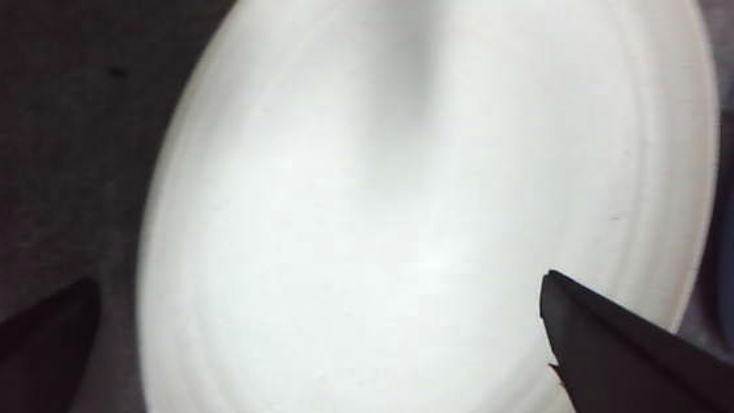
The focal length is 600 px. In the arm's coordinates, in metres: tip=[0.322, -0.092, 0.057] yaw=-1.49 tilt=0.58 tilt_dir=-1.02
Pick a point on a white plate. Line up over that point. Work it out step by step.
White plate: at (451, 101)
Spot straight below the gripper: (252, 247)
Gap right in the image: about 0.065 m
Gap up in the image: about 0.037 m
Image right, in the arm's axes = (cos(yaw), sin(yaw)) = (cos(-1.49), sin(-1.49)) = (0.081, -0.997)
Image up, in the arm's axes = (-sin(yaw), cos(yaw)) = (0.997, 0.081)
Move = gap right * image right + gap up * image up = 0.065 * (0.081, -0.997) + 0.037 * (0.997, 0.081) = (0.042, -0.062) m
Target = tip + move = (0.322, -0.092) + (0.042, -0.062) = (0.364, -0.154) m
Length of the move = sqrt(0.042^2 + (-0.062)^2) = 0.075 m
Lined up before the move (within 0.02 m)? 0.075 >= 0.02, so no
